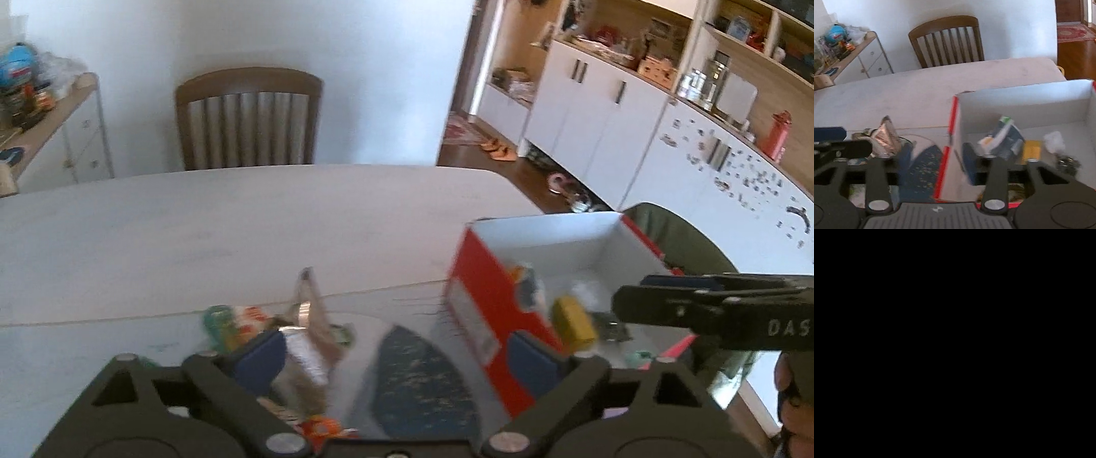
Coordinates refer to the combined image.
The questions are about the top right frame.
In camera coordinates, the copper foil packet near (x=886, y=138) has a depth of 16in.
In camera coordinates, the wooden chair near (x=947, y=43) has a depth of 49in.
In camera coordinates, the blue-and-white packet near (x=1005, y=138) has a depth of 14in.
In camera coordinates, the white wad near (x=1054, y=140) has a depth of 13in.
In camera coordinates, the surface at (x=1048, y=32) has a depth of 46in.
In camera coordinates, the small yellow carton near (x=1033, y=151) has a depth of 13in.
